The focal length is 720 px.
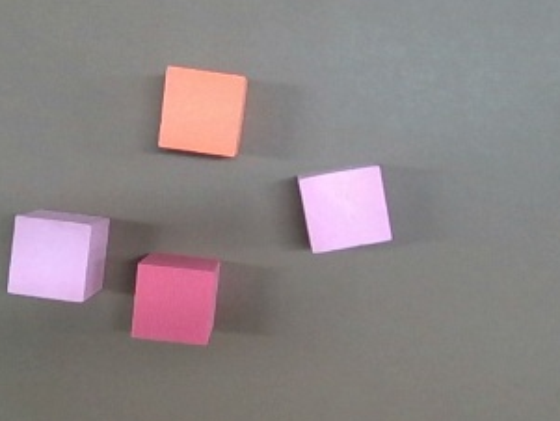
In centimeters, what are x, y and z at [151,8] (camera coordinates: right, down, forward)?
(-10.6, -16.8, 60.0)

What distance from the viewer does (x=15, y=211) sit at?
621 mm

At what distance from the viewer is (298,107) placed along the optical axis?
1.986 ft

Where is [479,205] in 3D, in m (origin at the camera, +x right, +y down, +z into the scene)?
(0.170, -0.004, 0.610)

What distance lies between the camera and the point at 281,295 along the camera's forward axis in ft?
2.047

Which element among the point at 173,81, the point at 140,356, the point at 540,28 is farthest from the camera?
the point at 140,356

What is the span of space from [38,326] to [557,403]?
18.12 inches

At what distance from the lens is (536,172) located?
1.988 ft

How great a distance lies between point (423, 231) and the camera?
61.4 cm

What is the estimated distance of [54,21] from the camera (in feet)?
1.978

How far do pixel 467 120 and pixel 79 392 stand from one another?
0.411m

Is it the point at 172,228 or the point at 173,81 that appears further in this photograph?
the point at 172,228

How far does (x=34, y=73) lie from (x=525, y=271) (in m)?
0.450

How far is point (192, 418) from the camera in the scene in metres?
0.637

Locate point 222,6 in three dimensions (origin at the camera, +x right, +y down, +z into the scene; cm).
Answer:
(-4.8, -16.9, 59.8)

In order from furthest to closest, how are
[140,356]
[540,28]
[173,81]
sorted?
[140,356] → [540,28] → [173,81]

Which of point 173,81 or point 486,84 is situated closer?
point 173,81

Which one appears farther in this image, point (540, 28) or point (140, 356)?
point (140, 356)

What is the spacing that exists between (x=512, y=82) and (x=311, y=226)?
213 millimetres

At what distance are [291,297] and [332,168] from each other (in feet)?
0.382

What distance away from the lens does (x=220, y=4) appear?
59.8cm

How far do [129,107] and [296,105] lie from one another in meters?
0.141

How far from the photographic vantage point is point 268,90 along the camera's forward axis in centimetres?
60.4
